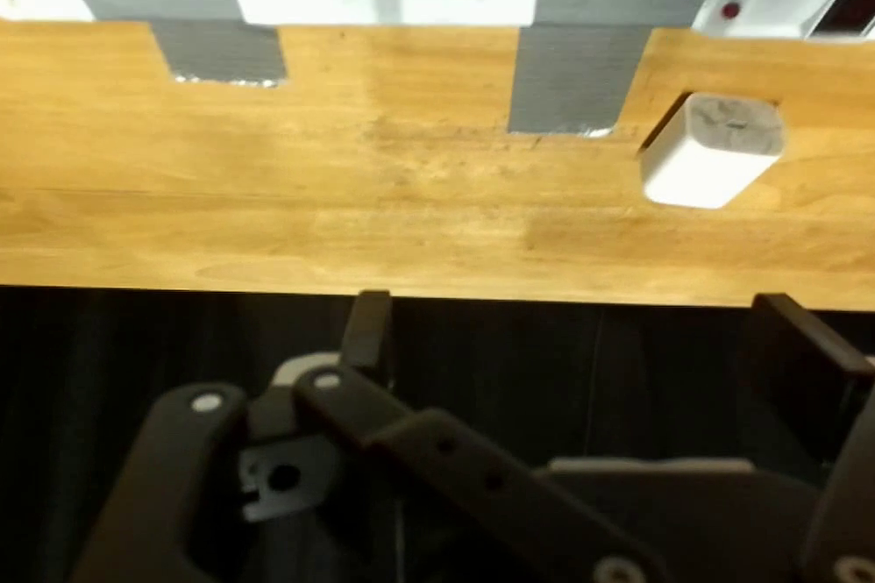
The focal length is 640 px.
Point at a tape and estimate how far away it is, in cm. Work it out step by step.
Location: (217, 50)
Endpoints: (160, 47), (281, 55)
Apparent size = √((281 - 160)² + (55 - 47)²) = 121 px
True size ≈ 4.7 cm
Distance from the camera = focal length × true size / apparent size = 640 × 4.7 / 121 = 24.9 cm
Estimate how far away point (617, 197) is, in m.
0.350
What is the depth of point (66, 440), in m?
0.535
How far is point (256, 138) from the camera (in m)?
0.307
